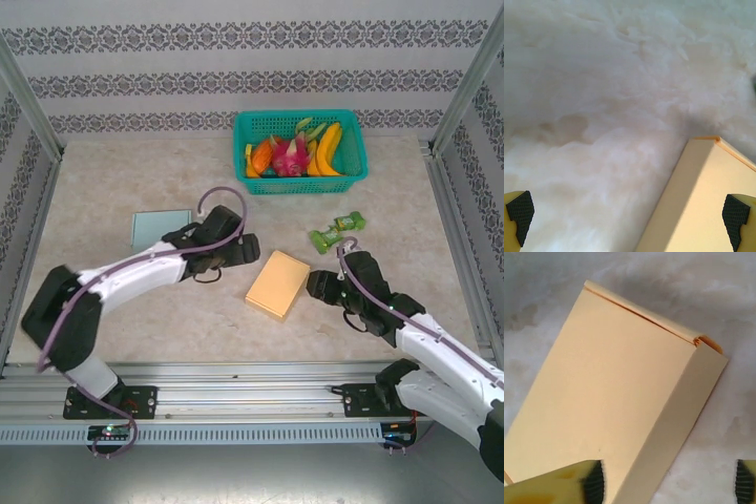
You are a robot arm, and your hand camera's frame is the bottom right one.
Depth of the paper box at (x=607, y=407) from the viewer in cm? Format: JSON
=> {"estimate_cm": 17.0}
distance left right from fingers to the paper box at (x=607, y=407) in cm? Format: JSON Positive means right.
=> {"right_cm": -3.7}
